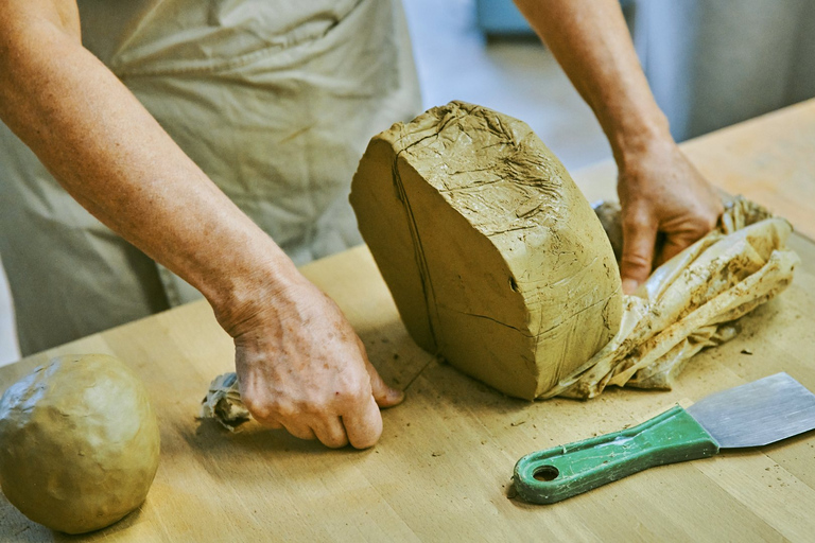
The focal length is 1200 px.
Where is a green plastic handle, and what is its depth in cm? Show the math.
Position in the image: (610, 456)
Edges: (515, 486), (704, 431)
Size in the image = √((704 - 515)² + (486 - 431)²) = 197 px
Actual size ≈ 12.0 cm
Depth = focal length · actual size / size in the image = 1200 · 12.0 / 197 = 73.1 cm
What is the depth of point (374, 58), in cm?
100.2
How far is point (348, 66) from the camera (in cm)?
98.2
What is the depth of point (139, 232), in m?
0.764
